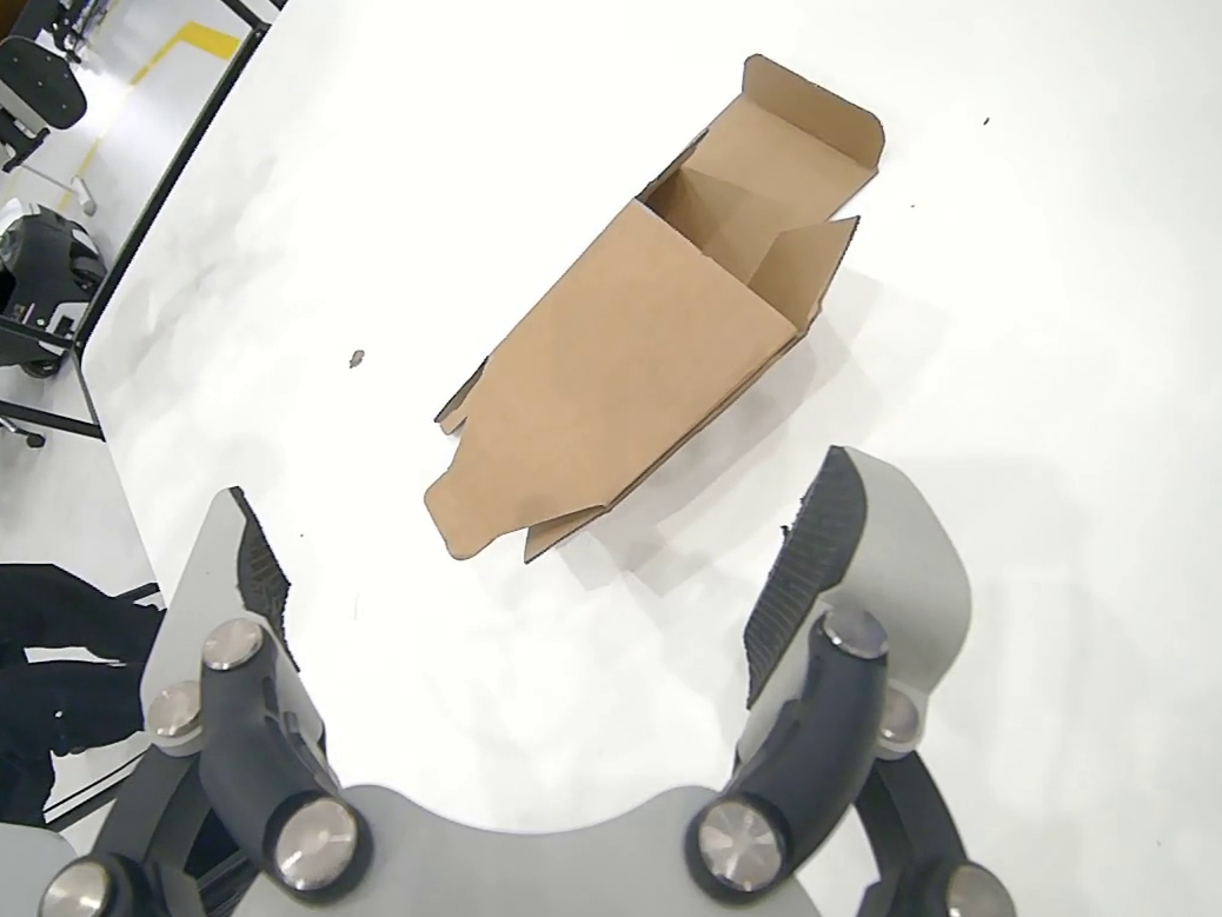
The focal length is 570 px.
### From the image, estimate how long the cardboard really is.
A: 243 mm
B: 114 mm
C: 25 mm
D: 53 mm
A

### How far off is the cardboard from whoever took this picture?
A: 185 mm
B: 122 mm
A

